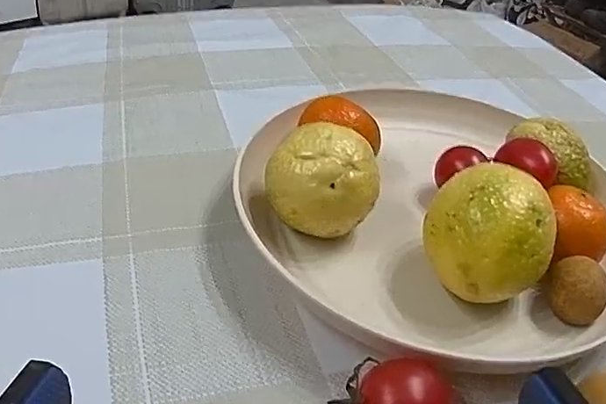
### A person stands across from the camera looking straight at it. To that person, is the red tomato at <529, 156> on the right or left side of the wrinkled yellow fruit at <319, 176>?
A) left
B) right
A

### Someone meant to say 'the right one' of the red tomato at <529, 156> and the wrinkled yellow fruit at <319, 176>, as the camera sees them, but said 'the left one' by mistake. Which did they intend, the wrinkled yellow fruit at <319, 176> or the red tomato at <529, 156>?
A) the red tomato
B) the wrinkled yellow fruit
A

